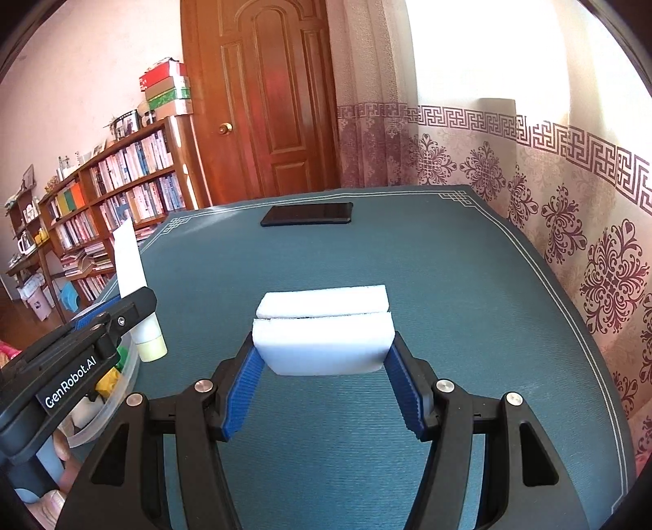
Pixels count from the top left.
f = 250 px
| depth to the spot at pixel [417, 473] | 12.1 centimeters |
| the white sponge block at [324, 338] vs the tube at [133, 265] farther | The tube |
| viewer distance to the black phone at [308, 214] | 43.8 centimeters |
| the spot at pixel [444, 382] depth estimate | 7.5 centimeters |
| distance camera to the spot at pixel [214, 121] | 105.3 centimeters |
